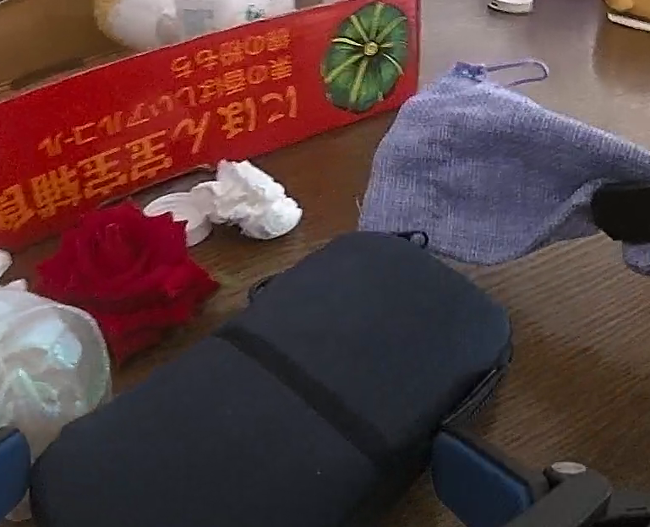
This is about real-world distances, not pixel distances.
1. How far from pixel (480, 45) is pixel (440, 407)?
That's roughly 347 millimeters.
2. From this vantage point, how far off is pixel (440, 407)?
Roughly 155 millimeters.
3. Estimate, in the real 3D scene, the distance from pixel (73, 151) to pixel (449, 290).
I'd say 162 millimeters.
4. how far is pixel (492, 188) from pixel (253, 78) in real life
Straight line: 127 millimeters.
5. What's the range from the camera to pixel (73, 151)?
Depth: 244 millimeters.
6. Quick one: depth of pixel (598, 486)?
89 millimeters from the camera.
7. I need to know which of pixel (492, 188) and pixel (449, 290) is farther from the camera.
I think pixel (492, 188).
8. Which is farther from the spot the photo was taken from, pixel (480, 45) or pixel (253, 78)?
Pixel (480, 45), it's more distant.
